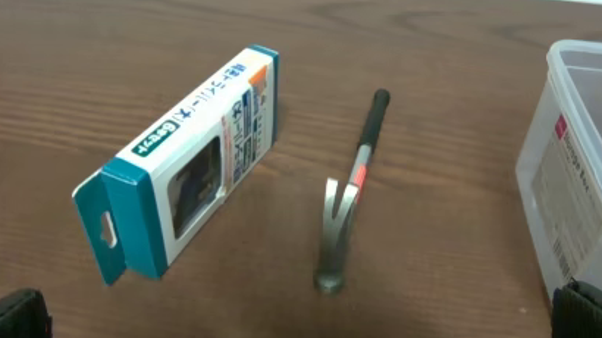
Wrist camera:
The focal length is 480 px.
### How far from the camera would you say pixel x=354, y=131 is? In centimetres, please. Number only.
36.9

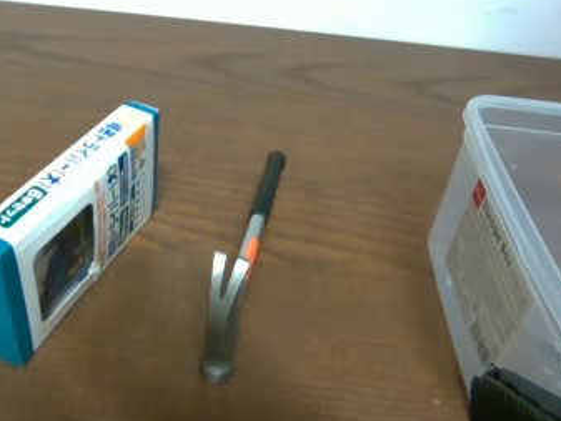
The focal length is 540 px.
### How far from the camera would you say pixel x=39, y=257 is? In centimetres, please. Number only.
22.5

